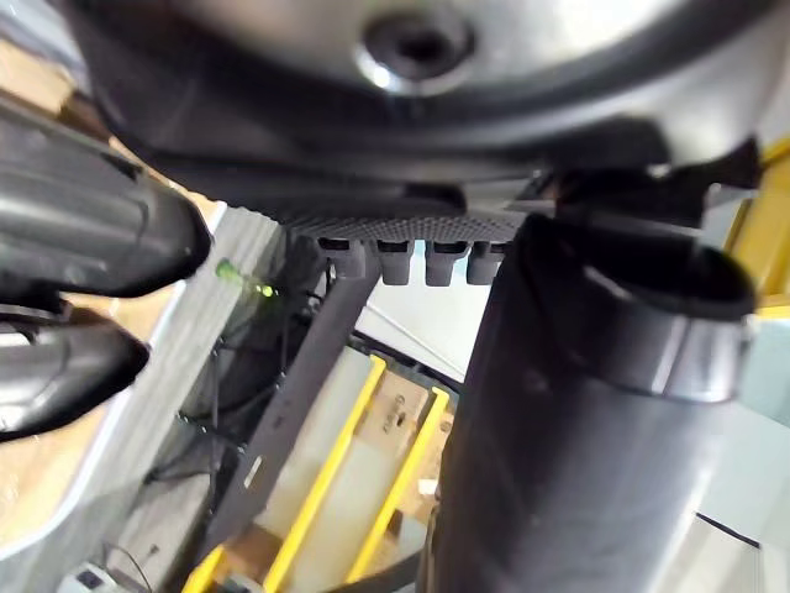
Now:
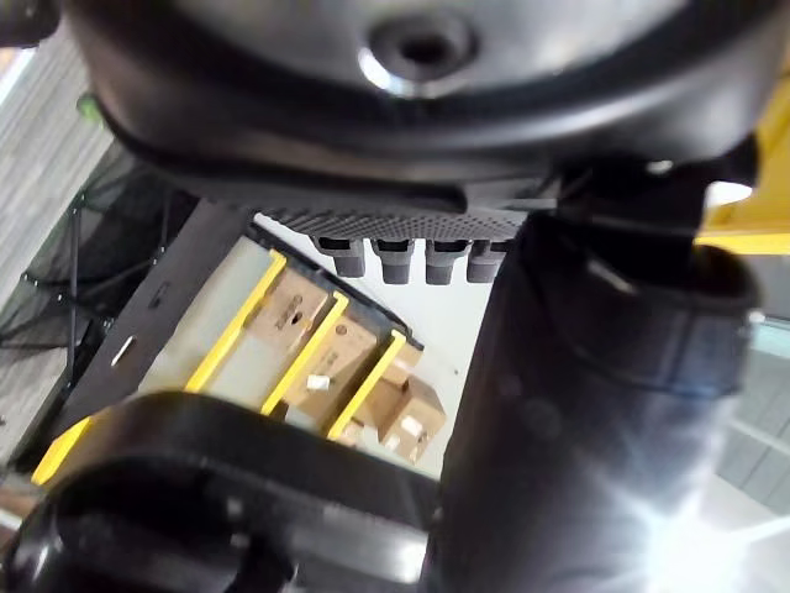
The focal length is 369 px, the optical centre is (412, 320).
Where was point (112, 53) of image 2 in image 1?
on the gripper
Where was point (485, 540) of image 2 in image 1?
on the gripper
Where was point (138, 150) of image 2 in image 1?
on the gripper
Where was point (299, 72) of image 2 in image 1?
on the gripper
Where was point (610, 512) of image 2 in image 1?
moved
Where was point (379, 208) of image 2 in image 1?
on the gripper
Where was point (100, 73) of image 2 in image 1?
on the gripper
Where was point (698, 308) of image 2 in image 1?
on the gripper
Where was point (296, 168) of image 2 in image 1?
on the gripper
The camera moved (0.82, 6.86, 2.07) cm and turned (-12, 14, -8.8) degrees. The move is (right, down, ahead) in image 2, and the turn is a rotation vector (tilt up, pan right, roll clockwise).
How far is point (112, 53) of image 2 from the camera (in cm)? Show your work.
Same point in image 1: it moves with the camera, so can't triangulate
Estimated depth ~ 4.0 cm
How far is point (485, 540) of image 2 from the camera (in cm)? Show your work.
Same point in image 1: it moves with the camera, so can't triangulate
Estimated depth ~ 6.7 cm
